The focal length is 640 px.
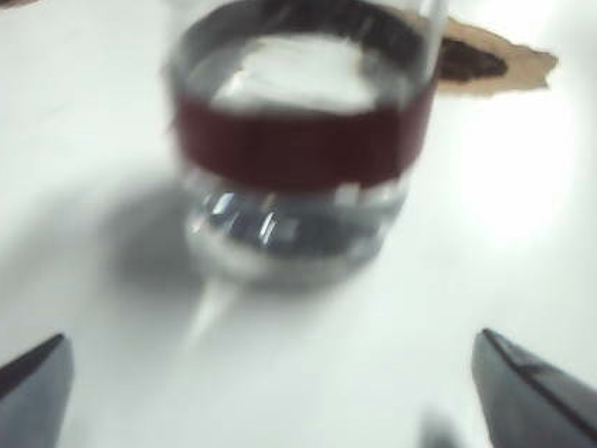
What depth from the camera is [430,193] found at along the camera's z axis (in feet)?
0.663

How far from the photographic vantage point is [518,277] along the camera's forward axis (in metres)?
0.179

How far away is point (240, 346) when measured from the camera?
0.157 meters

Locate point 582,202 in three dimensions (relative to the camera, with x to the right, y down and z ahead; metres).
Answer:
(0.087, -0.007, 0.203)

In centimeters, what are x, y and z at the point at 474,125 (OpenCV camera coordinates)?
(6.2, -3.5, 23.0)

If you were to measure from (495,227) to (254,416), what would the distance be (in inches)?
3.66

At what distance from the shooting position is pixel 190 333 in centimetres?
15.9

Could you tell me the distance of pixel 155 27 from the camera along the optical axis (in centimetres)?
27.8

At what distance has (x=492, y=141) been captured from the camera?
224mm

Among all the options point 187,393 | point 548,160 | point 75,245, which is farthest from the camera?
point 548,160

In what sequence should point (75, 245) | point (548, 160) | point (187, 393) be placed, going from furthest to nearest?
point (548, 160) → point (75, 245) → point (187, 393)

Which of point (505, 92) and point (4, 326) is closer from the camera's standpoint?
point (4, 326)

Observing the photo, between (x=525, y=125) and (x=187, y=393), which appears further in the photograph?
(x=525, y=125)

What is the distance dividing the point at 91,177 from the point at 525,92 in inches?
6.41

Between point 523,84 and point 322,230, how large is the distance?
0.125m

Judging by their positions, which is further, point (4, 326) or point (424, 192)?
point (424, 192)

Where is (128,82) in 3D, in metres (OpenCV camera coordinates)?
(-0.065, -0.054, 0.242)

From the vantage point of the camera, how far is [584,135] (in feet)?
0.753

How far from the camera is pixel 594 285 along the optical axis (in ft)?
0.585

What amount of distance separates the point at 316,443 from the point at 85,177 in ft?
0.365

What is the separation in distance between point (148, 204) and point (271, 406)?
0.251 ft

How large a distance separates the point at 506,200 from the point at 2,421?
0.160 m

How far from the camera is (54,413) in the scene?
0.328 ft
